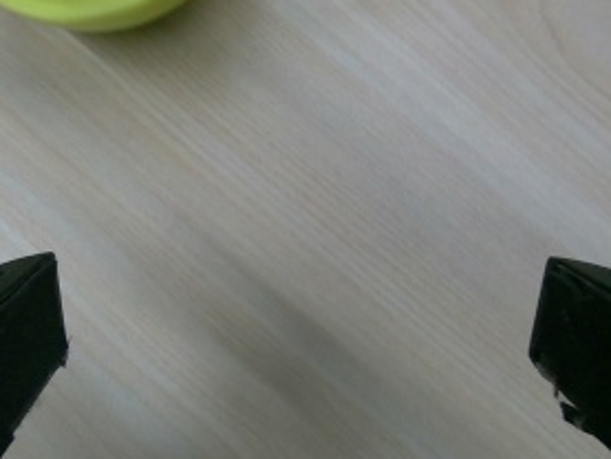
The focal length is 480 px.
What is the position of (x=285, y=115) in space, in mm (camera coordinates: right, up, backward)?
(-7, 37, -157)

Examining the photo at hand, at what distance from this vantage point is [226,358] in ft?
0.487

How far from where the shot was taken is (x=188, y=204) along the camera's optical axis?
151mm

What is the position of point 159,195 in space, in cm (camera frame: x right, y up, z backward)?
(-4.7, 1.1, -15.1)

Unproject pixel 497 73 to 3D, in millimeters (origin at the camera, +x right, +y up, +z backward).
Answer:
(62, 51, -165)

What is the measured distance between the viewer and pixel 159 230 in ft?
0.491

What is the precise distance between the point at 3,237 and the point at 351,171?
4.51 inches

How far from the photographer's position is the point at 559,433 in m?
0.157

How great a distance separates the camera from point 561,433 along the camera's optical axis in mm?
157

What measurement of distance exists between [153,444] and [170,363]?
2.6 centimetres

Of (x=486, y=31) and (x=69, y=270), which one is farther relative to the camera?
(x=486, y=31)

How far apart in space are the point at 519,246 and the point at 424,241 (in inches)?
1.19

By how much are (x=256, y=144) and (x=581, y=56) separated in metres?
0.110

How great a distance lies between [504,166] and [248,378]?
10.6 centimetres

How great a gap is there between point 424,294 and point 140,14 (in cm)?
11.6

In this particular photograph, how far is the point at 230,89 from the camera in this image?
0.511ft

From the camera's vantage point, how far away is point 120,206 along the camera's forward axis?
149mm

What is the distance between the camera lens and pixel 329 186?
156mm

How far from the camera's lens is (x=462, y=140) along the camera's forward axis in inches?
6.36
